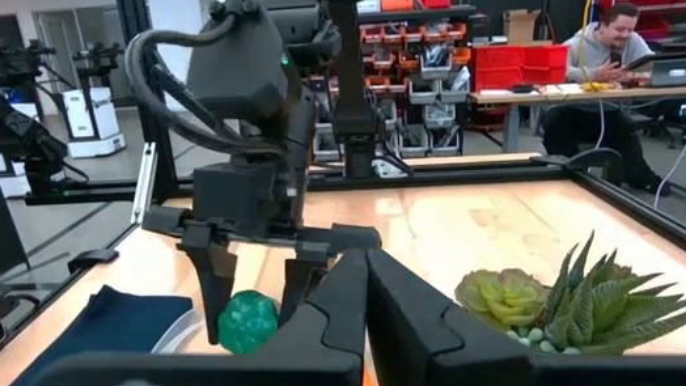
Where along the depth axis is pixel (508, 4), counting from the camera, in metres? Around 3.607 m
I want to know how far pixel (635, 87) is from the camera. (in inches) Around 81.2 in
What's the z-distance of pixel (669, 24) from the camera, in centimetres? Around 365.4 cm
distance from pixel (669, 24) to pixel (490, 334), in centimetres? Around 473.2 cm
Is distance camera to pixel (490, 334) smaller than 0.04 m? No
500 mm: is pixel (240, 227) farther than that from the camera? No
